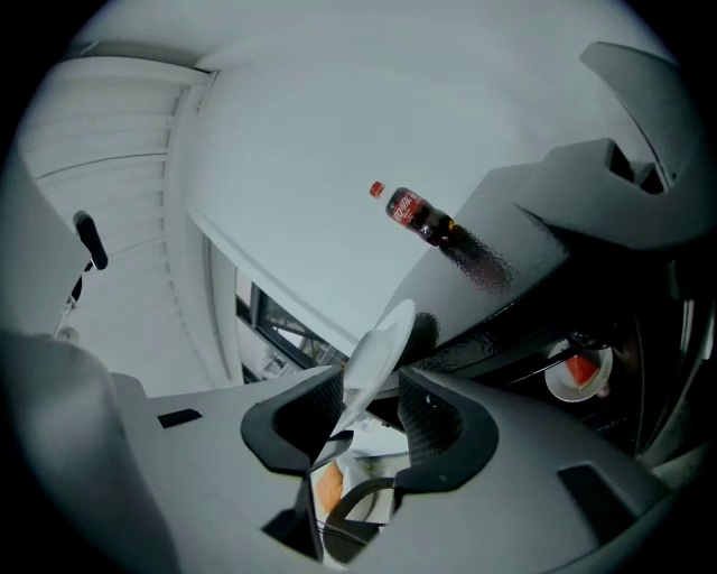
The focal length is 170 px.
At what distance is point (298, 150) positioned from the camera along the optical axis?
46.0 centimetres

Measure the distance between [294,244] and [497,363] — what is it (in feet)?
2.222

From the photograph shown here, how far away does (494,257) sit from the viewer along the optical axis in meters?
0.089

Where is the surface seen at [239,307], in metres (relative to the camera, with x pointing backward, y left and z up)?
(-1.434, 1.246, -0.204)

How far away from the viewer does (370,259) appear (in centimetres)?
53.7

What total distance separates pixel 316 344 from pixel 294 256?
2.976 feet

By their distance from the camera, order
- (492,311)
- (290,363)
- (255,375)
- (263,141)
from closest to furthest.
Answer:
(492,311) → (263,141) → (290,363) → (255,375)

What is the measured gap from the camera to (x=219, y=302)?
149.5cm

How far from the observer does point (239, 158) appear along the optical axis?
543 mm

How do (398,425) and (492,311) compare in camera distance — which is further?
(398,425)

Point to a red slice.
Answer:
(578,373)

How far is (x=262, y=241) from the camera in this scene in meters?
0.670

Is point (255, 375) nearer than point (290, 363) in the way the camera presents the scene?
No

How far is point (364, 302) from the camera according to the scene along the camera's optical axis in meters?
0.610

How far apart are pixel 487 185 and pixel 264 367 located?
246.9 cm

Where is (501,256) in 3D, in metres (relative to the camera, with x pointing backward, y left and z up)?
(-0.082, -0.078, 0.018)

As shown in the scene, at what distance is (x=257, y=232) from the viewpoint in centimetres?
66.2

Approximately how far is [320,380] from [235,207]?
93.6cm
